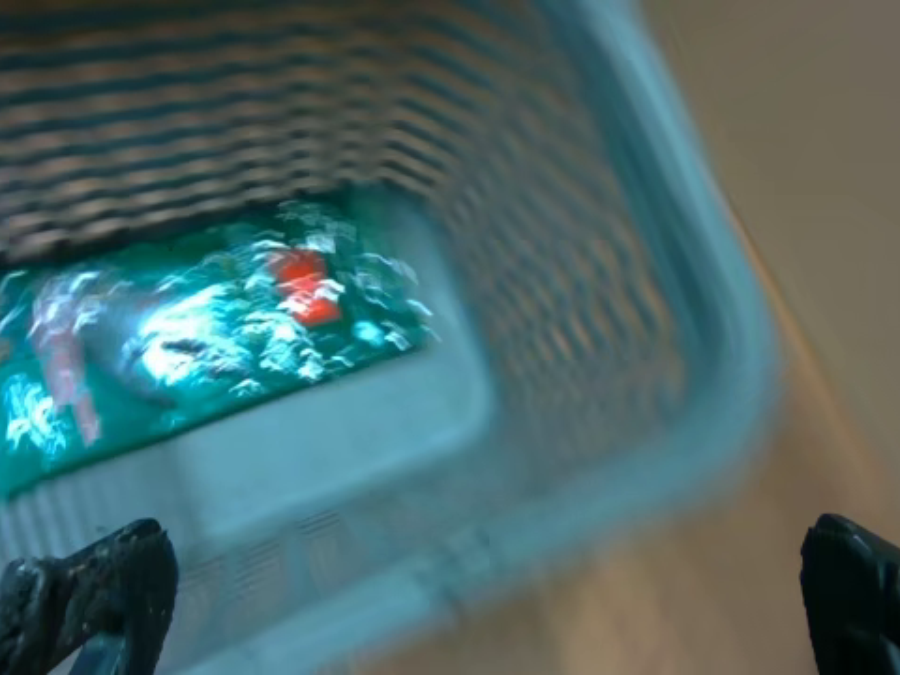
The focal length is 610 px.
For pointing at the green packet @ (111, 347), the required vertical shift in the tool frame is down.
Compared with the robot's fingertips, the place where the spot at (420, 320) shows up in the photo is higher.
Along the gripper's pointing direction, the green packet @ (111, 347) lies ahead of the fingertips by 0.29 metres.
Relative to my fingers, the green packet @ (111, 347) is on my left.
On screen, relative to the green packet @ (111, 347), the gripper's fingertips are lower.
